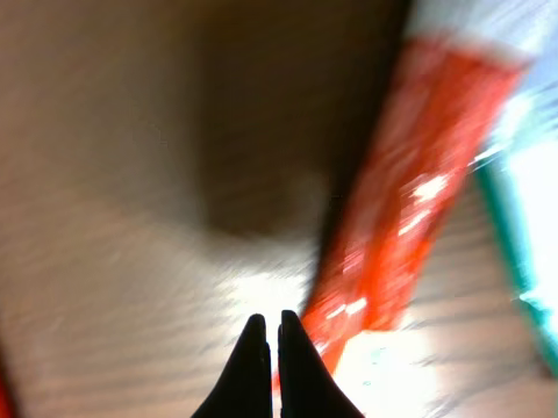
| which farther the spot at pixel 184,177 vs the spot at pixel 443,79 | the spot at pixel 184,177 |
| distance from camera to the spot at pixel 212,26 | 10.7 centimeters |
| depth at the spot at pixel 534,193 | 10.4 centimeters |
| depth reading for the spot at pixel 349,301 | 11.8 centimeters |
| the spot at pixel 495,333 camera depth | 12.5 centimeters |
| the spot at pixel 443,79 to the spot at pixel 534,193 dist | 4.1 centimeters |
